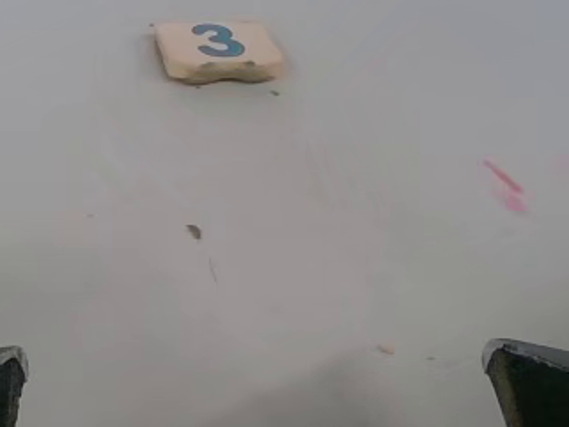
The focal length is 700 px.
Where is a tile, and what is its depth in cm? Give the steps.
Location: (202, 52)
Edge pixels: (161, 52), (279, 49)
Apparent size = sqrt((279 - 161)^2 + (52 - 49)^2) = 118 px
Physical size: about 3.6 cm
Depth = focal length * physical size / apparent size = 700 * 3.6 / 118 = 21.4 cm
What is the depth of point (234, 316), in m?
0.146
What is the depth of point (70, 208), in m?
0.160
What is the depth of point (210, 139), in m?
0.185
